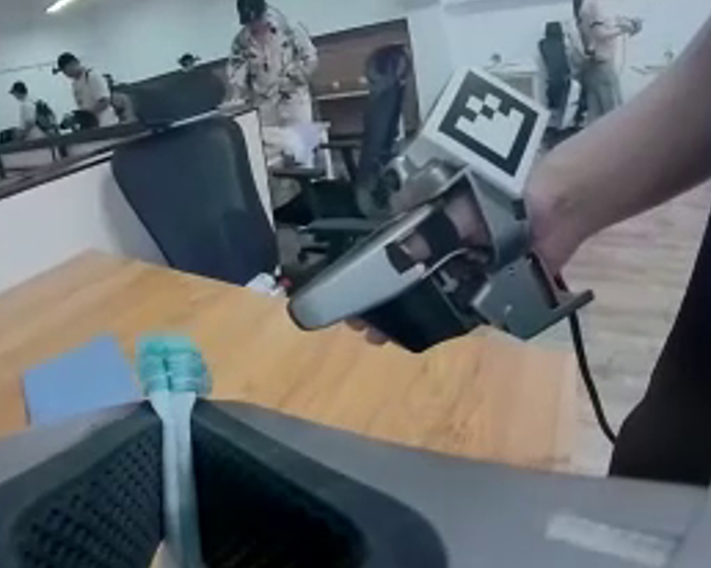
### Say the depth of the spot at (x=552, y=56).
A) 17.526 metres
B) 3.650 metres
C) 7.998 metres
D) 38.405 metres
B)

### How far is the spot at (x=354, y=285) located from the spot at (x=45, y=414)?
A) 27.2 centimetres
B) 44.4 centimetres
B)

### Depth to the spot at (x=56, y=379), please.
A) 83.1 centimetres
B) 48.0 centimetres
B)

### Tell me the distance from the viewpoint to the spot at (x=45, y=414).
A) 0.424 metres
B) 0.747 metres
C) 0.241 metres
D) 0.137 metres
A)

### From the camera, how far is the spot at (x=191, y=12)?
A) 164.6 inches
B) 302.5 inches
A)

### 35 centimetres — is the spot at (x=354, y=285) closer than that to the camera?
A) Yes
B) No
A)

